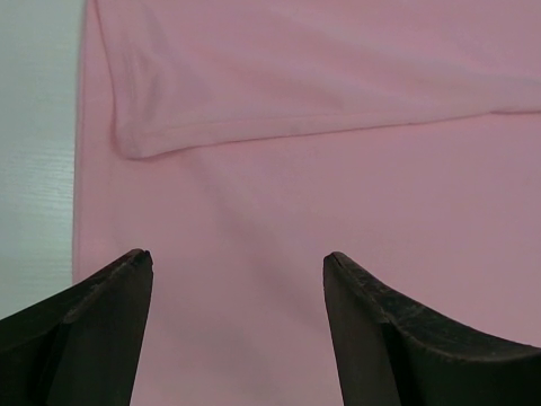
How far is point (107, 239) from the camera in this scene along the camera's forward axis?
0.276m

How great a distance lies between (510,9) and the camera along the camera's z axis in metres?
0.341

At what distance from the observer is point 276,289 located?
295mm

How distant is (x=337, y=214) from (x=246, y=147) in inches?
3.07

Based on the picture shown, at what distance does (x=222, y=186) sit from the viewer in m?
0.292

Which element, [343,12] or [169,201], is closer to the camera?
[169,201]

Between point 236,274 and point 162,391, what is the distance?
0.290 ft

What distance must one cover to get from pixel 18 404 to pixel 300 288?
24.2cm

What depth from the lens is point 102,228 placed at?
276 mm

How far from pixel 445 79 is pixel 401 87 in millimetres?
36

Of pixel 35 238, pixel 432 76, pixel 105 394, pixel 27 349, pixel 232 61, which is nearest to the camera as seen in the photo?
pixel 27 349

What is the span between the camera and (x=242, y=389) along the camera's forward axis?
289mm

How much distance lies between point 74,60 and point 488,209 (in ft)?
1.005

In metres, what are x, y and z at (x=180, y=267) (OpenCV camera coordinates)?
(-0.058, 0.042, 0.284)

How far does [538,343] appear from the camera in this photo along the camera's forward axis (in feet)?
1.088

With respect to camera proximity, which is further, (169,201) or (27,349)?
(169,201)

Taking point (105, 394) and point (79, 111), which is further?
point (79, 111)

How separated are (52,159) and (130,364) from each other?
19.3 cm

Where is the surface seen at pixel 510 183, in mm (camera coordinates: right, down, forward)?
(179, -15, 334)

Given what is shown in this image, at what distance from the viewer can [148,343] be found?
0.278m

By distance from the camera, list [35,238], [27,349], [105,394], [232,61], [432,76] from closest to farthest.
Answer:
[27,349] < [105,394] < [35,238] < [232,61] < [432,76]

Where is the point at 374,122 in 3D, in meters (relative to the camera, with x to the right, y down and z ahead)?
(0.073, -0.057, 0.314)

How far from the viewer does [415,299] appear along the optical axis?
31.5 cm
